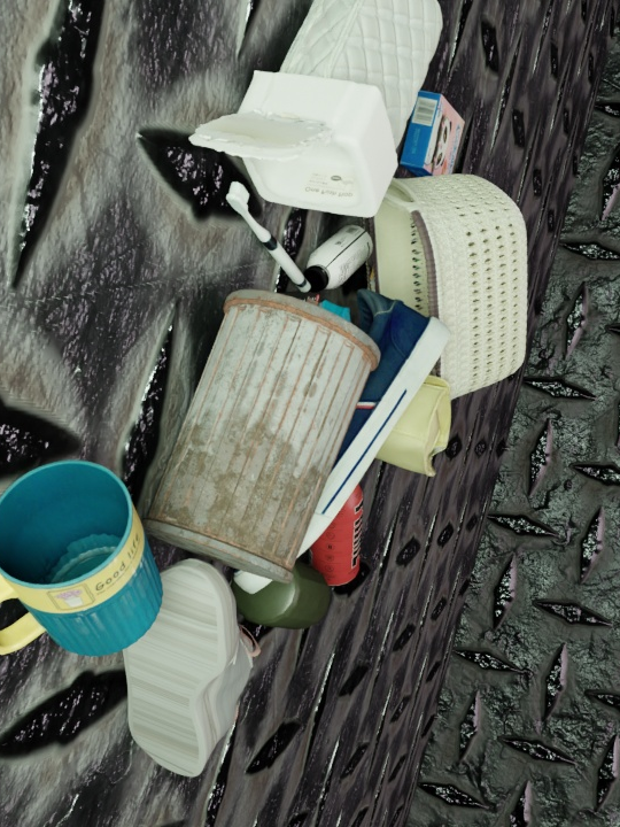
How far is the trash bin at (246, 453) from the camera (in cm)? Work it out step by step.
Edge pixels: (310, 302), (207, 557)
Actual size across the view: about 21.3 cm
Size in pixels = sqrt((310 - 207)^2 + (557 - 302)^2) = 275 px
Focal length: about 1050 px
Depth = focal length * actual size / size in pixels = 1050 * 21.3 / 275 = 81.3 cm
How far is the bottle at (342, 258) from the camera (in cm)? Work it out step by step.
Edge pixels: (309, 288), (370, 234)
Actual size across the view: about 7.8 cm
Size in pixels = sqrt((370 - 309)^2 + (288 - 234)^2) = 81 px
Depth = focal length * actual size / size in pixels = 1050 * 7.8 / 81 = 101.1 cm
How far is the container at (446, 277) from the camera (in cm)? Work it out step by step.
Edge pixels: (452, 174), (452, 397)
Actual size across the view: about 23.6 cm
Size in pixels = 397 - 174 = 223 px
Depth = focal length * actual size / size in pixels = 1050 * 23.6 / 223 = 111.1 cm
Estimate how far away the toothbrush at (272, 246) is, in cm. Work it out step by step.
Edge pixels: (230, 184), (302, 292)
Actual size across the view: about 10.9 cm
Size in pixels = sqrt((302 - 230)^2 + (292 - 184)^2) = 130 px
Depth = focal length * actual size / size in pixels = 1050 * 10.9 / 130 = 88.0 cm
